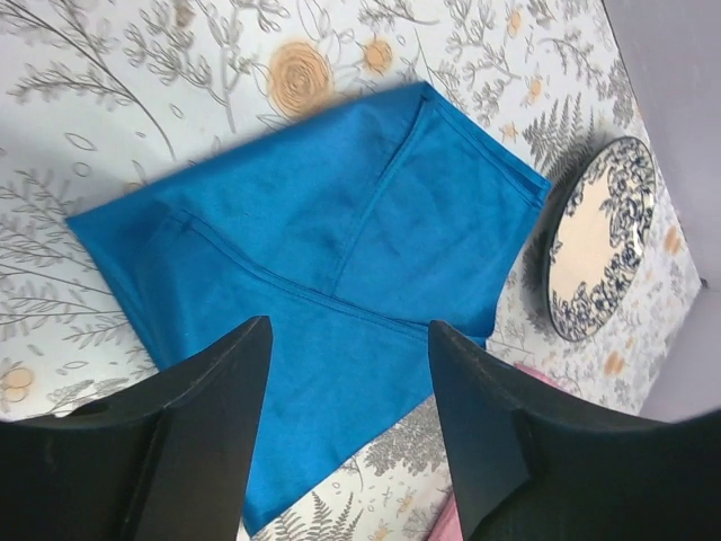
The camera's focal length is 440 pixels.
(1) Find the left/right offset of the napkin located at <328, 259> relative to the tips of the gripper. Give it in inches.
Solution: Left 0.5 in.
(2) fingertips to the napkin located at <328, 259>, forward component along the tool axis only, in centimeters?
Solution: 10.0 cm.
